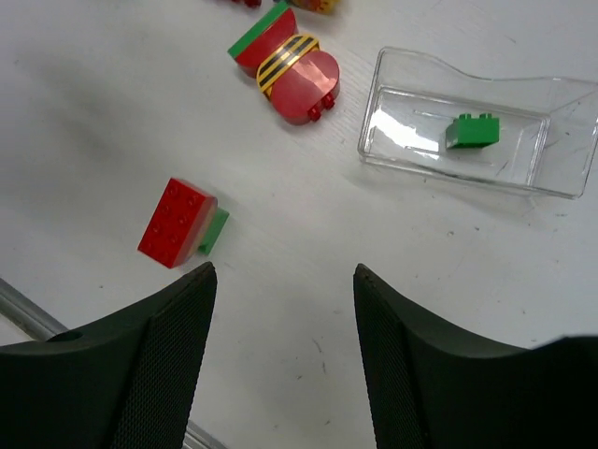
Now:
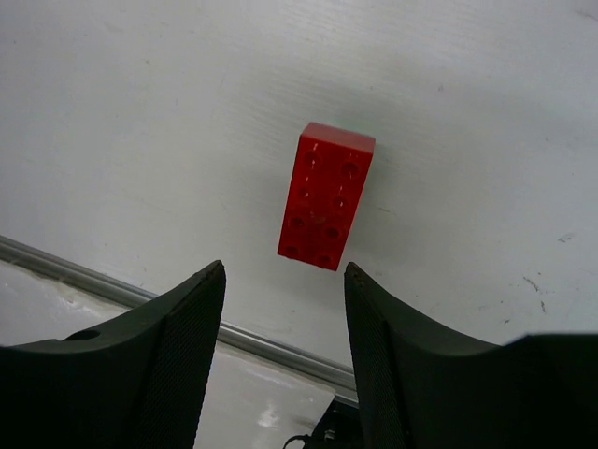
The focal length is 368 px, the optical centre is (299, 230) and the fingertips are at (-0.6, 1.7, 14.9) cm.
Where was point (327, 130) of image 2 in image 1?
[186, 181]
